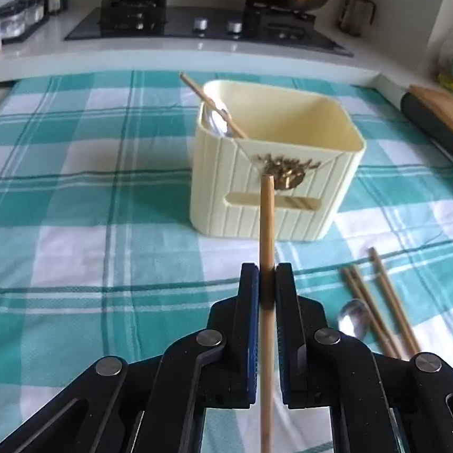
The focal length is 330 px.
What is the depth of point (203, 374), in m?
0.069
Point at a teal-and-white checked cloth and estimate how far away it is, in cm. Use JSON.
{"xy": [62, 254], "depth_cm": 28.1}
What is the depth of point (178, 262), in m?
0.310
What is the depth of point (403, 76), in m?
0.806
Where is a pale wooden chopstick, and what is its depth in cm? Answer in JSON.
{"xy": [267, 182], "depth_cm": 14.7}
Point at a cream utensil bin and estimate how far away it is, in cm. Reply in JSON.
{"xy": [285, 122], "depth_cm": 39.5}
